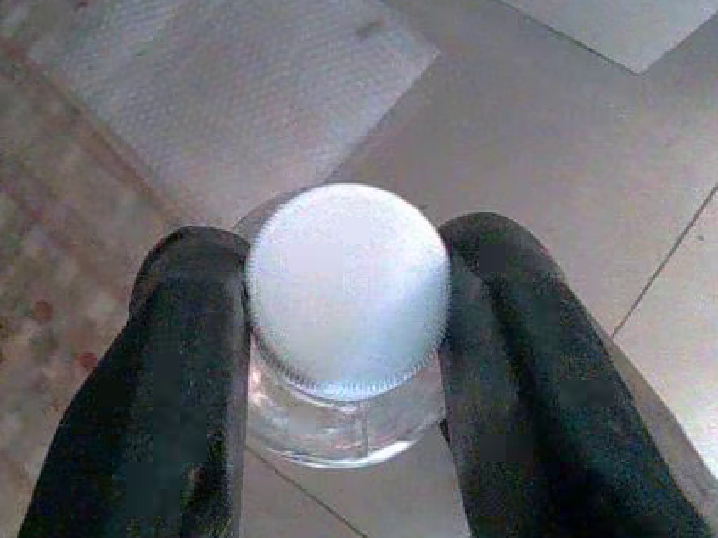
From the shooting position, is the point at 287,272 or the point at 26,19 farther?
the point at 26,19

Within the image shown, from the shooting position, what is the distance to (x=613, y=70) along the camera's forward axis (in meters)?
0.621

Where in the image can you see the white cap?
(348, 292)

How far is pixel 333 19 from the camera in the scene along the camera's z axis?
0.642 meters

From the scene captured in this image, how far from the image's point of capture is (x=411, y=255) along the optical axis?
0.088 meters

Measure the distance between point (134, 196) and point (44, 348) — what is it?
193 millimetres

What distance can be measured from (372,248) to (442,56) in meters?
0.587

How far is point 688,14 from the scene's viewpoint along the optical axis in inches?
18.51

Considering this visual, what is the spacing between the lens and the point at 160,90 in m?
0.670

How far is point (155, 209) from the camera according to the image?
2.230ft

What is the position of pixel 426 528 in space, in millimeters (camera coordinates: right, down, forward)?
(62, 240, 664)

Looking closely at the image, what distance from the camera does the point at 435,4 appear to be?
632 millimetres

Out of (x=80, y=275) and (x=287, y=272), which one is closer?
(x=287, y=272)

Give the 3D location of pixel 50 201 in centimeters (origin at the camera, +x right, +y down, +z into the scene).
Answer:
(-32.7, -7.1, 69.6)

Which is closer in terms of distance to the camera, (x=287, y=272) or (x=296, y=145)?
(x=287, y=272)

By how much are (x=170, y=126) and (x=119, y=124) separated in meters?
0.057

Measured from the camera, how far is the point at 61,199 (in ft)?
2.275

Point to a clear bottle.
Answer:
(345,394)

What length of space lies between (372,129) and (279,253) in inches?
22.64
